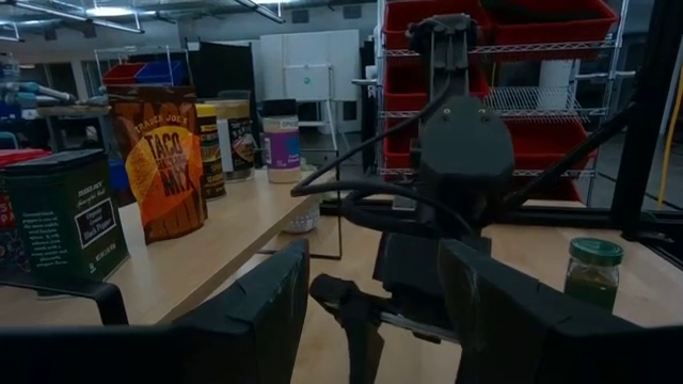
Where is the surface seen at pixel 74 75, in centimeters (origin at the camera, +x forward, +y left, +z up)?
(486.0, 383.0, 170.9)

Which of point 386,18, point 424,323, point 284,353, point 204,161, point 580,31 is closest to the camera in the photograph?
point 284,353

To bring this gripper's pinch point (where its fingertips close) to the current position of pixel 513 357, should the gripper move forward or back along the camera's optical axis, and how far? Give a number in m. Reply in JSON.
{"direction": "back", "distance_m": 0.041}

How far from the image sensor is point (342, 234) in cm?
65.6

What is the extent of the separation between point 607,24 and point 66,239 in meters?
2.217

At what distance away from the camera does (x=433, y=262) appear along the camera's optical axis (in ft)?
0.671

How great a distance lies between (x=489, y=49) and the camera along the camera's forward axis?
5.972 ft

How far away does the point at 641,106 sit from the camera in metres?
0.572

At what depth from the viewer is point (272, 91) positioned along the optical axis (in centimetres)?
510.8

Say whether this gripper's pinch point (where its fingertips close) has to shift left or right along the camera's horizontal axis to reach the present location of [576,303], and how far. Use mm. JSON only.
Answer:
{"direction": "right", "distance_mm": 35}

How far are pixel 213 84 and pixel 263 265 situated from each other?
5081mm

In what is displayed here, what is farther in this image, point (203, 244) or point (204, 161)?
point (204, 161)

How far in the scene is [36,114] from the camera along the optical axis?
295.9 cm

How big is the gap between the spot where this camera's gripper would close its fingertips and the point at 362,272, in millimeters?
416

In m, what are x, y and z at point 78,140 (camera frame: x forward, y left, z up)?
(3.384, 2.623, 0.545)

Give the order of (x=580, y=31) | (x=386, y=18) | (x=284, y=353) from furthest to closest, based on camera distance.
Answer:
(x=386, y=18) → (x=580, y=31) → (x=284, y=353)

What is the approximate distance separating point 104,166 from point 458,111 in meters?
0.240

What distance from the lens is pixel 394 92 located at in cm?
204.6

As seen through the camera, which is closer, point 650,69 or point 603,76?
point 650,69

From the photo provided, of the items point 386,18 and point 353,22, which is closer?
point 386,18

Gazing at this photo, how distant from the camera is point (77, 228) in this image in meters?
0.201

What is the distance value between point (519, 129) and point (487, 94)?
28.8cm

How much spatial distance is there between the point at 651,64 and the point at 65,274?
0.787 meters

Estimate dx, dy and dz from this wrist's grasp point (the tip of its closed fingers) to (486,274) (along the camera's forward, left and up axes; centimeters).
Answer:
(-3.1, -2.3, 0.1)

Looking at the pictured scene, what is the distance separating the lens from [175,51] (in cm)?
478.2

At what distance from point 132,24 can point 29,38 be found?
136.0 centimetres

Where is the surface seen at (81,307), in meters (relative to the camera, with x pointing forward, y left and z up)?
(0.188, 0.144, -0.062)
